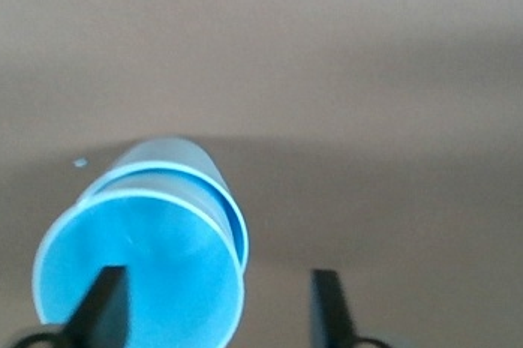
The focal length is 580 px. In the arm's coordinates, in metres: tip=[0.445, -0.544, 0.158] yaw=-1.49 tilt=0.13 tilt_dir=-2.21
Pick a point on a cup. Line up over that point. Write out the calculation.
Cup: at (144, 287)
Spot straight below the gripper: (211, 210)
Gap right in the picture ≈ -0.033 m
Gap up in the picture ≈ -0.043 m
Picture right, in the arm's axes = (cos(yaw), sin(yaw)) = (cos(-1.49), sin(-1.49)) = (0.081, -0.997)
Picture up, in the arm's axes = (-sin(yaw), cos(yaw)) = (0.997, 0.081)
Move = gap right · picture right + gap up · picture up = -0.033 · (0.081, -0.997) + (-0.043) · (0.997, 0.081) = (-0.046, 0.029) m
New position = tip + move = (0.445, -0.544) + (-0.046, 0.029) = (0.399, -0.515) m
Length of the move = √((-0.046)² + 0.029²) = 0.054 m
Already lined up (within 0.02 m)? 0.054 ≥ 0.02, so no
